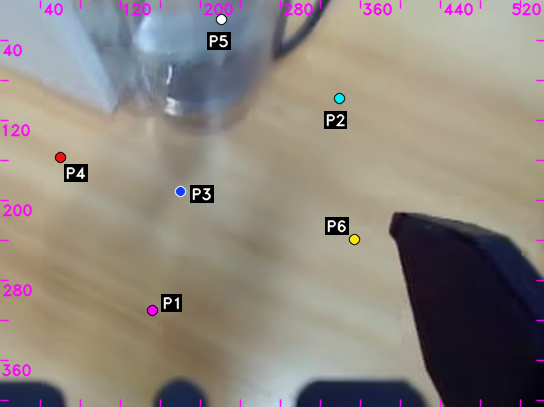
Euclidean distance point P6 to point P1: 11.1 centimetres
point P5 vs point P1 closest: point P5
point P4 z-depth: 29.2 centimetres
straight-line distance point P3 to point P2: 9.7 centimetres
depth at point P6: 29.6 centimetres
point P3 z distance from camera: 29.4 centimetres
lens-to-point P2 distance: 31.0 centimetres
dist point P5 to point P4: 13.3 centimetres
